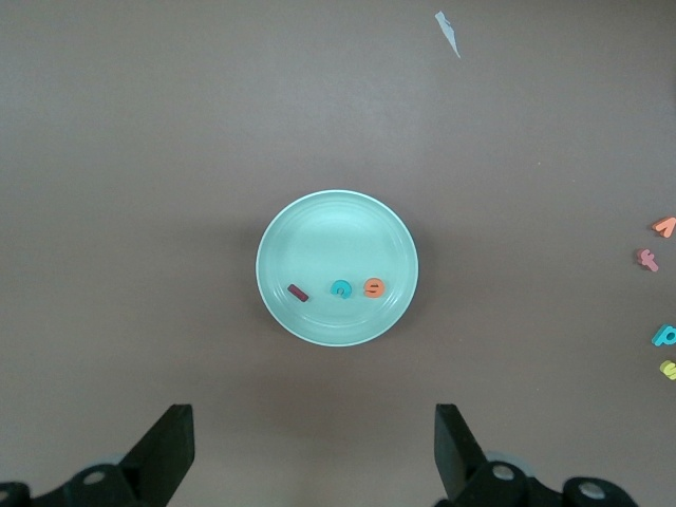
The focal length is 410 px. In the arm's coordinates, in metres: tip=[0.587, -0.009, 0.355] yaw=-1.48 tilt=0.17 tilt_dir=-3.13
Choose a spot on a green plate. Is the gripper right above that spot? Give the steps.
Green plate: pixel (334, 235)
Spot straight below the gripper: (336, 234)
Offset right in the image ≈ -0.003 m
Offset up in the image ≈ -0.001 m
Image right, in the arm's axes = (cos(yaw), sin(yaw)) = (cos(-1.48), sin(-1.48)) = (0.091, -0.996)
Image up, in the arm's axes = (-sin(yaw), cos(yaw)) = (0.996, 0.091)
Move = offset right × image right + offset up × image up = -0.003 × (0.091, -0.996) + (-0.001) × (0.996, 0.091) = (-0.001, 0.003) m
Target = tip + move = (0.587, -0.009) + (-0.001, 0.003) = (0.586, -0.006) m
Length of the move = √((-0.001)² + 0.003²) = 0.003 m
Lined up (within 0.02 m)? 0.003 < 0.02, so yes
